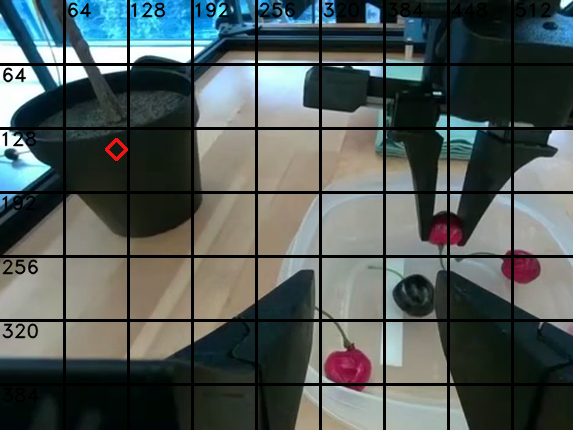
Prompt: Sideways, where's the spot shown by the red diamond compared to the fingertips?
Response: 5.9 inches to the left

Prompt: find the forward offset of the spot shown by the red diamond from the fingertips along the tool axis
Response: About 5.7 inches

